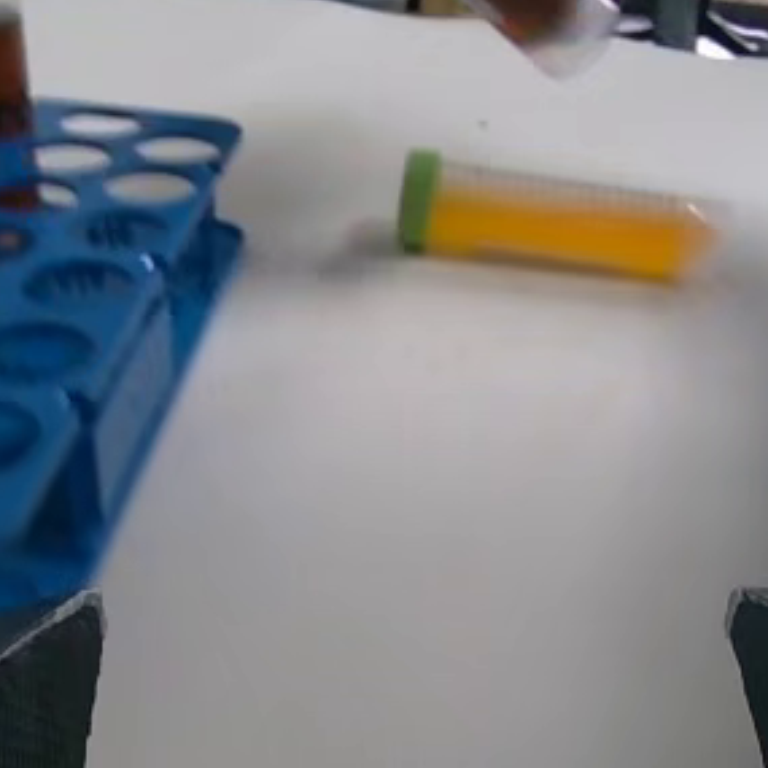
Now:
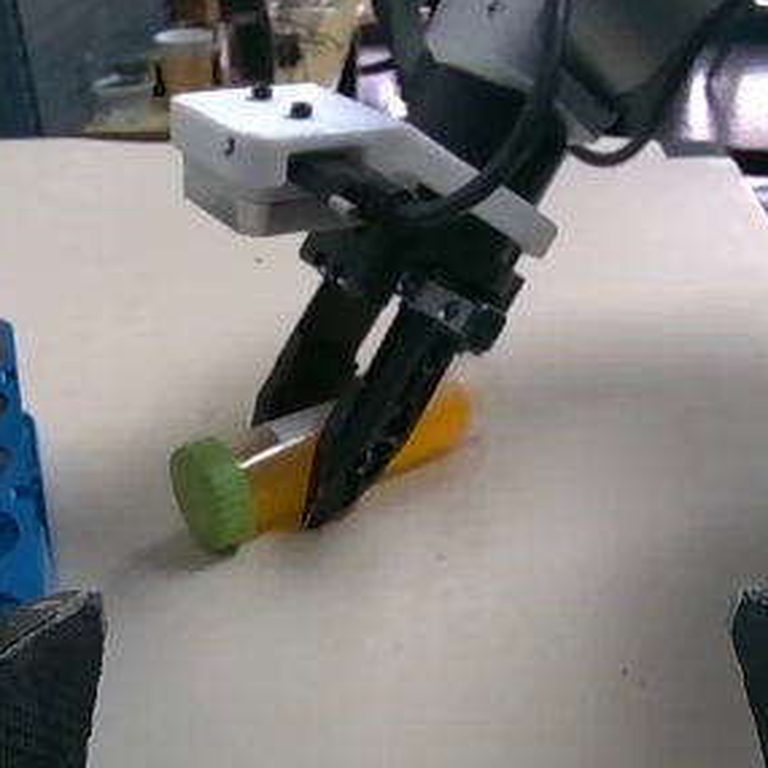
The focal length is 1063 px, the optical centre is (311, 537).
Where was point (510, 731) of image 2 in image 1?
[649, 551]
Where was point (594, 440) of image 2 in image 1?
out of view
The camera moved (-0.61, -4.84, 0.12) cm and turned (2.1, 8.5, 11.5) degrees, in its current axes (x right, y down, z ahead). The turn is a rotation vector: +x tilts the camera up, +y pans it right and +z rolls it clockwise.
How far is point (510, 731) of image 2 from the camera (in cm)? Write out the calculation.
Same point in image 1: (649, 551)
Lens distortion: small
With the camera's turn undone = (649, 551) rotated by (-2.1, -8.5, -11.5) degrees = (483, 539)
Parallax in y = 539 − 731 = -192 px
Pixels from centre = 539 − 537 = 2 px
Depth = (focal length × move down − pixels from centre × move ahead) / parallax = (1063 × (-4.84) − 2 × 0.12) / (-192) = (-5144.92 − 0.24) / (-192) = -5145.16 / (-192) = 26.8 cm
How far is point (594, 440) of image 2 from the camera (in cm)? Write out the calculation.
Same point in image 1: out of view, so can't triangulate
Depth by eye ≈ 37.7 cm
